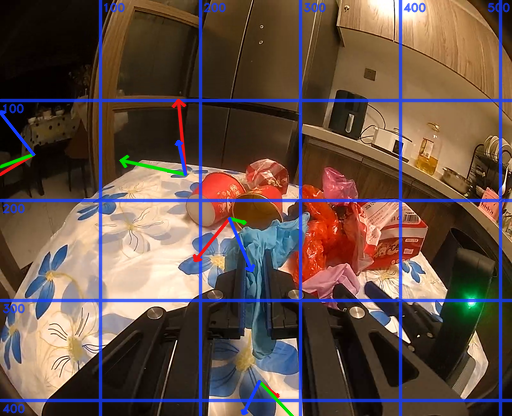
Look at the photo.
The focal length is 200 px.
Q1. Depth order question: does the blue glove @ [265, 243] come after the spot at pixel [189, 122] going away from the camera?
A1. No.

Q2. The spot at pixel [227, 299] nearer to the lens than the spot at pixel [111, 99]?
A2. Yes.

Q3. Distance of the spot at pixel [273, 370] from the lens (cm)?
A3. Approximately 12.3 cm.

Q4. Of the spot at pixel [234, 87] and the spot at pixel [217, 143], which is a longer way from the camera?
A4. The spot at pixel [217, 143].

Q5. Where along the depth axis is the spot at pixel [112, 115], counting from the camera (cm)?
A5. Approximately 72.4 cm.

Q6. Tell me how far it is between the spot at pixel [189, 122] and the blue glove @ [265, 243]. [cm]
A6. Approximately 121.7 cm.

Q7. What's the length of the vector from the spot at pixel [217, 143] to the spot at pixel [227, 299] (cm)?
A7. Approximately 108.4 cm.

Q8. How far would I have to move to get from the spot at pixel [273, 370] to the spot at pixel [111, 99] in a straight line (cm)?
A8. Approximately 113.5 cm.

